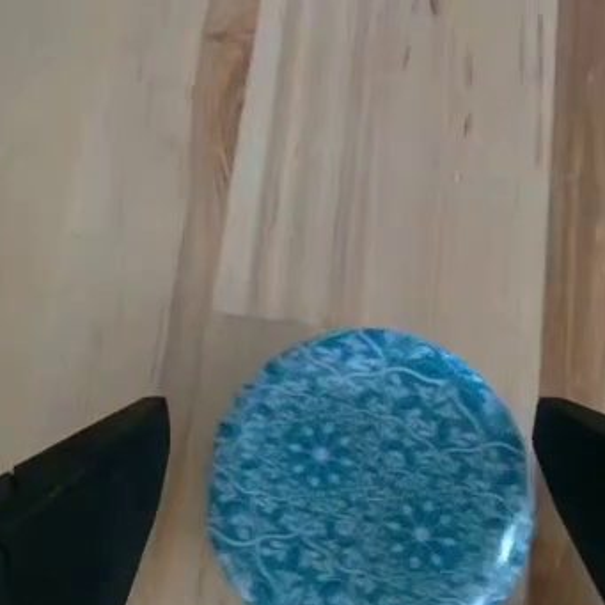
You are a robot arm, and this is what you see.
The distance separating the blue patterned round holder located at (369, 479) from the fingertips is 0.013 m.
